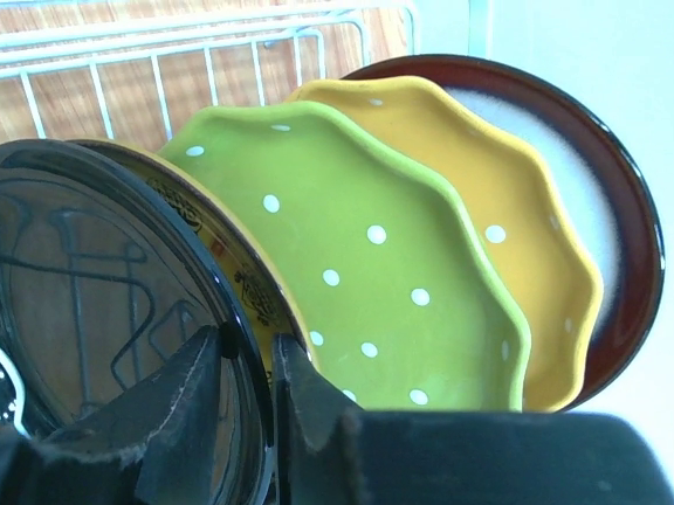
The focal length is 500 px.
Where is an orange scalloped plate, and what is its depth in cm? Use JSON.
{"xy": [523, 222], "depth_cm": 19.6}
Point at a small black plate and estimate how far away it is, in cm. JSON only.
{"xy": [78, 292], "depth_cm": 18.0}
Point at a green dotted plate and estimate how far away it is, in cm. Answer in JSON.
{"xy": [359, 257], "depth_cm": 19.5}
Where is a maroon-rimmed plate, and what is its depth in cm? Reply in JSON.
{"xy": [617, 175], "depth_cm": 19.8}
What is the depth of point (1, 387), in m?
0.210
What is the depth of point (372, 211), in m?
0.182
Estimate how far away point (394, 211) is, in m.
0.177
